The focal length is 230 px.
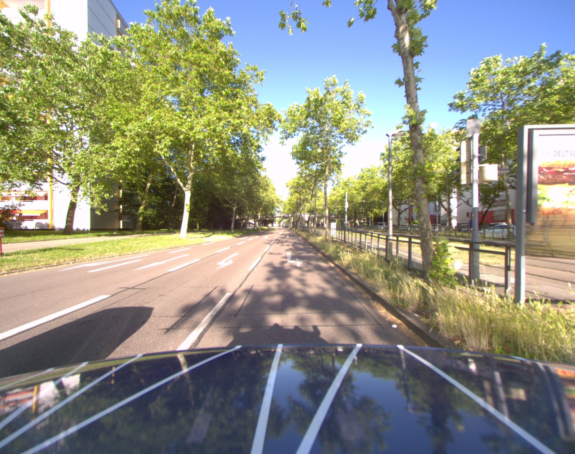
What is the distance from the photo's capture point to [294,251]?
1425 cm

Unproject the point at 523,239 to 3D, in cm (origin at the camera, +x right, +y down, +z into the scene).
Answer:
(326, 18, 337)

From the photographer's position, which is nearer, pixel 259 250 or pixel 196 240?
pixel 259 250

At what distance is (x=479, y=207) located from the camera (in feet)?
18.3

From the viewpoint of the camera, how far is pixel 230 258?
12.3 meters

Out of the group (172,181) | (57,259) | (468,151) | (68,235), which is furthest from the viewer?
(172,181)

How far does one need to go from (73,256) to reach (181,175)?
56.4 ft

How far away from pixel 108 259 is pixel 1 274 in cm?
407

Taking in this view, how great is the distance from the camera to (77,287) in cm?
680

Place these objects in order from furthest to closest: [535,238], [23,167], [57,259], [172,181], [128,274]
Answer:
[172,181] > [23,167] > [57,259] > [128,274] > [535,238]

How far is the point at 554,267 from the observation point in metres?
3.30

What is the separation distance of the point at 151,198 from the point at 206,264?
2541 cm

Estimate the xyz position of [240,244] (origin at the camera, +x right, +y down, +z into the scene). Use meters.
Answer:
(-4.47, 1.58, 21.30)

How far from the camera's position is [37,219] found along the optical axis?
32480 millimetres

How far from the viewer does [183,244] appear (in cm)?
1904

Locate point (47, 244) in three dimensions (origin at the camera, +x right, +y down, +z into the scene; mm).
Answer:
(-15716, 1122, 14670)

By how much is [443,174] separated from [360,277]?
333 centimetres

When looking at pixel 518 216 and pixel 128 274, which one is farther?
pixel 128 274

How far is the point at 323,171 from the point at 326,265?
13.0 metres

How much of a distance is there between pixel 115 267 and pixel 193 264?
3323 mm

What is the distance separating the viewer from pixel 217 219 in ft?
180

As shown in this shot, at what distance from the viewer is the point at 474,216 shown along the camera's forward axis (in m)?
5.60

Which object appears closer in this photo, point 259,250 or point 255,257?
point 255,257
